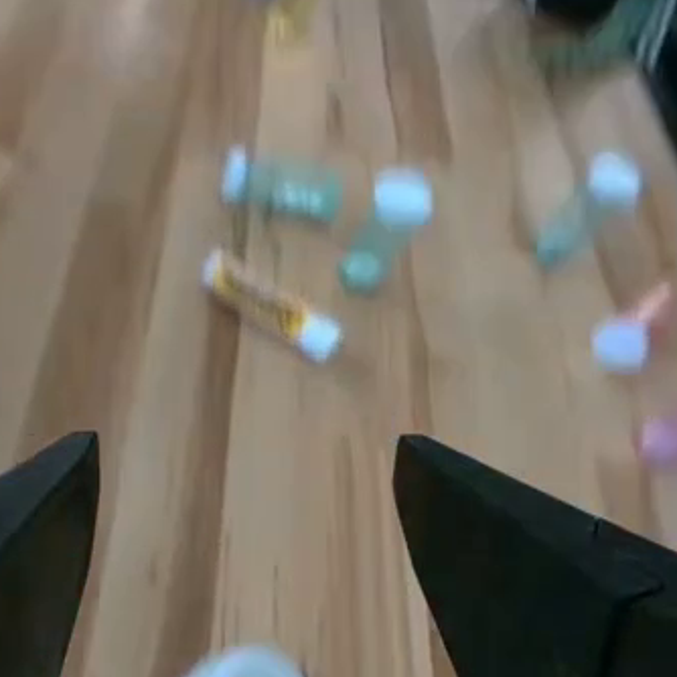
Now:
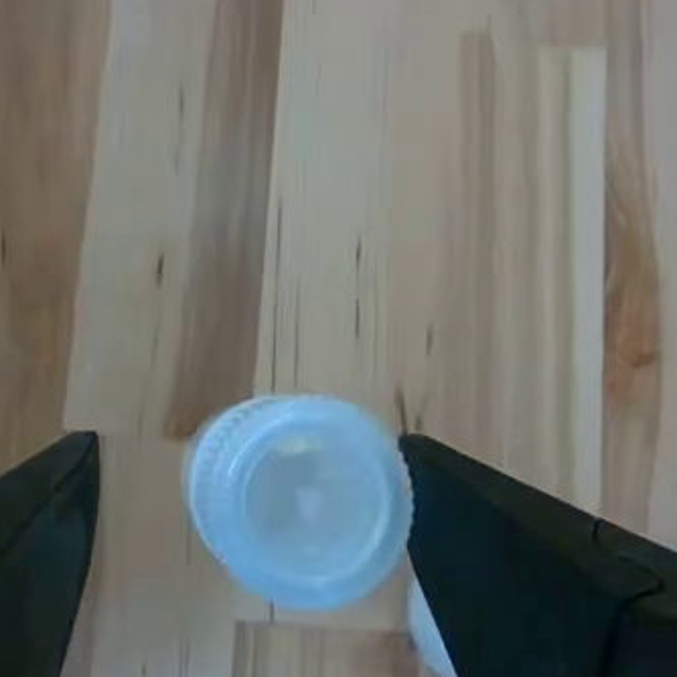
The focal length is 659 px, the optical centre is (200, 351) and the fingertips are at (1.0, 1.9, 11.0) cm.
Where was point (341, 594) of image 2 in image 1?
out of view
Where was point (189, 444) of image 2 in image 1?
out of view
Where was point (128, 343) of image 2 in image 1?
[130, 622]
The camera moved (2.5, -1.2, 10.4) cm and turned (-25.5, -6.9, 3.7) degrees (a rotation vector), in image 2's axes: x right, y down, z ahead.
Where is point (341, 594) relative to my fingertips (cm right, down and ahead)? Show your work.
In image 1: out of view, so can't triangulate
Depth by eye ≈ 11.4 cm
Right of the camera = (x - centre x) · depth / focal length = (341 - 200) · 11.4 / 659 = 2.4 cm
Down from the camera = (y - centre y) · depth / focal length = (594 - 351) · 11.4 / 659 = 4.2 cm
Offset = (right, down, depth) - fingertips = (2.4, 4.2, 11.4) - (1.0, 1.9, 11.0) = (1.4, 2.3, 0.4) cm
Is that point where the fingertips would close? no
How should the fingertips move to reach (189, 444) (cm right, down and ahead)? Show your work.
In image 1: out of view, so can't triangulate
Depth by eye ≈ 15.8 cm
Right of the camera = (x - centre x) · depth / focal length = (189 - 200) · 15.8 / 659 = -0.3 cm
Down from the camera = (y - centre y) · depth / focal length = (444 - 351) · 15.8 / 659 = 2.2 cm
Offset = (right, down, depth) - fingertips = (-0.3, 2.2, 15.8) - (1.0, 1.9, 11.0) = (-1.3, 0.3, 4.8) cm
Is that point where the fingertips would close? no
